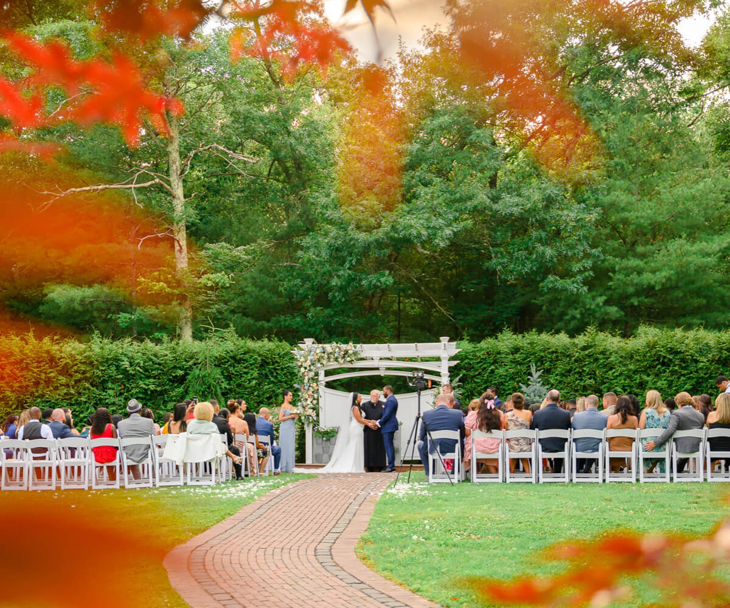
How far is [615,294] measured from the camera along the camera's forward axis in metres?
21.6

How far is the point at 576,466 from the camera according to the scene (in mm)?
11750

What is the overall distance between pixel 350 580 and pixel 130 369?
12.3m

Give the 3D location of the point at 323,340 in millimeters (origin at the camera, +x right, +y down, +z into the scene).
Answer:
(-1250, 1102, 23766)

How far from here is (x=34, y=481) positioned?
5.66 m

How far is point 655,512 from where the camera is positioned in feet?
26.3

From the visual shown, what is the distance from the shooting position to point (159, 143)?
222 centimetres

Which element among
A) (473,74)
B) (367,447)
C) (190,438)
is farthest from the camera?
(367,447)

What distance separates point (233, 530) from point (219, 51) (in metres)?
7.03

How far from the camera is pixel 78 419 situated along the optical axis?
54.9 ft

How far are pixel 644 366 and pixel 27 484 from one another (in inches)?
542

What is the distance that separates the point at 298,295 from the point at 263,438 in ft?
31.6

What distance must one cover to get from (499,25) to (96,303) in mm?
1852

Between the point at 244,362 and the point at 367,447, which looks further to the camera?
the point at 244,362

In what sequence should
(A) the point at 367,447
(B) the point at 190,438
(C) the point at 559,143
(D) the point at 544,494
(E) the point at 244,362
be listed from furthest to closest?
(E) the point at 244,362 → (A) the point at 367,447 → (B) the point at 190,438 → (D) the point at 544,494 → (C) the point at 559,143

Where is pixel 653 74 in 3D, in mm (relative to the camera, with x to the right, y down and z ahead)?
(2690, -2144, 7289)

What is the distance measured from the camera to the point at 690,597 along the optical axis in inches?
29.8

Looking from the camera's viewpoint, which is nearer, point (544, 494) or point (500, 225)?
point (544, 494)

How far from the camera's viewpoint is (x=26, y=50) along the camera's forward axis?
39.9 inches

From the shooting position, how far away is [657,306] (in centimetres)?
2200

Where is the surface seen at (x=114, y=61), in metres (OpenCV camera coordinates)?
(-0.35, -0.33, 1.08)

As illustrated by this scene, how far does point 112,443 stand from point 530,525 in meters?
6.49

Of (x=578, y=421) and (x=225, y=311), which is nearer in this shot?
(x=578, y=421)
